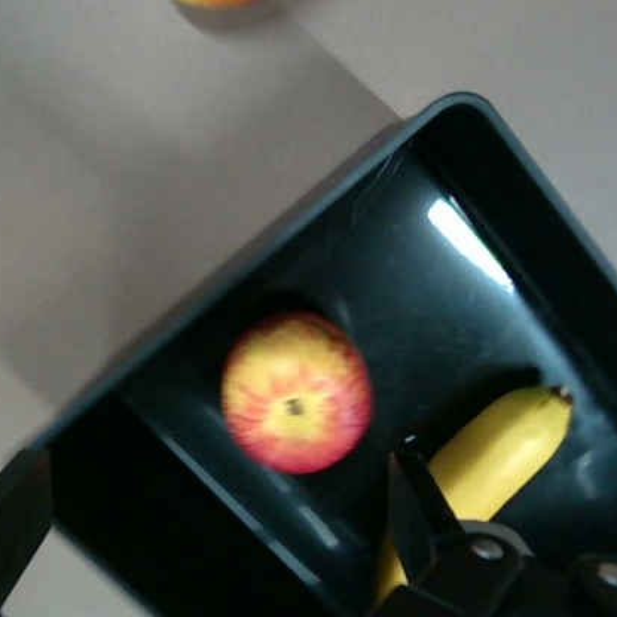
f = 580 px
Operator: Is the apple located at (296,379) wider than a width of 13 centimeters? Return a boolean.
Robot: False
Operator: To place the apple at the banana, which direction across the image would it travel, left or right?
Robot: Right
